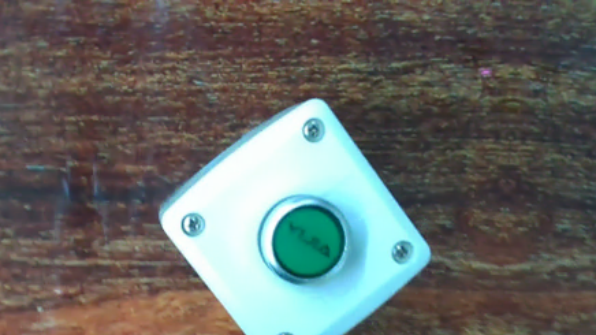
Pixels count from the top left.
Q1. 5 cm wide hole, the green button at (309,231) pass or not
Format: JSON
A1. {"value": true}

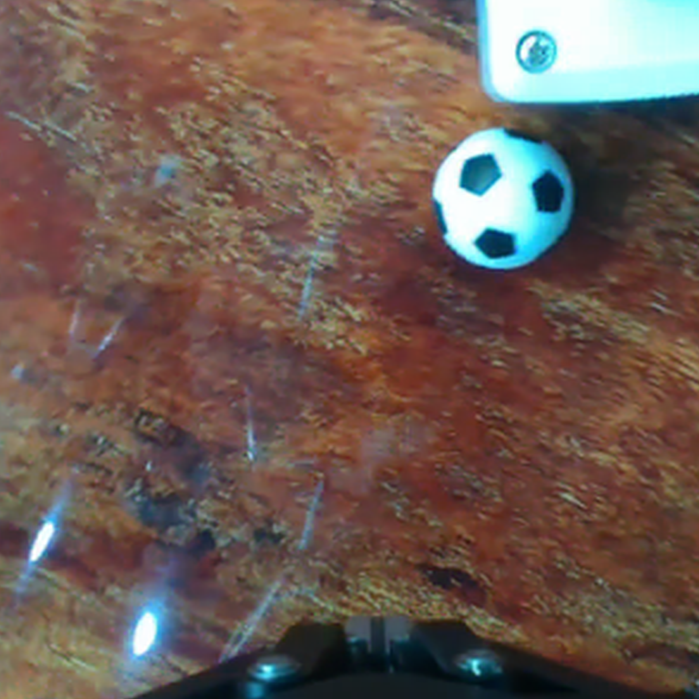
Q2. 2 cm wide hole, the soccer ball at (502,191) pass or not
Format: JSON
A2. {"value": false}

